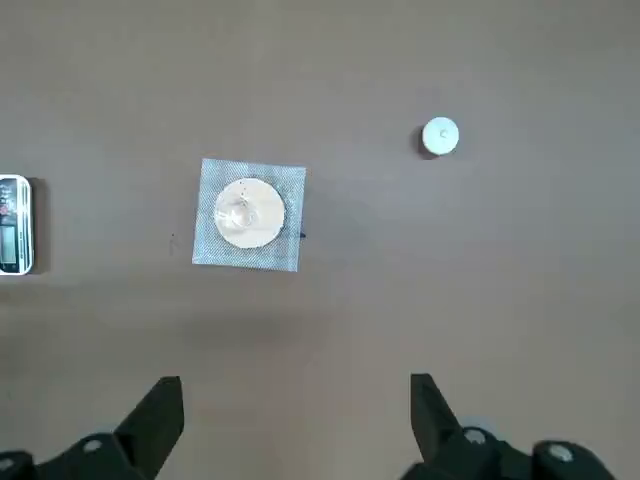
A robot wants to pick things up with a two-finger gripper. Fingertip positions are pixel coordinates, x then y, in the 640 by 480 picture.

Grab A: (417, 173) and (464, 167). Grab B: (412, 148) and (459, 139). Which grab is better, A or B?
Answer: B

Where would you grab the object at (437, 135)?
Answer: [[421, 120], [449, 159]]

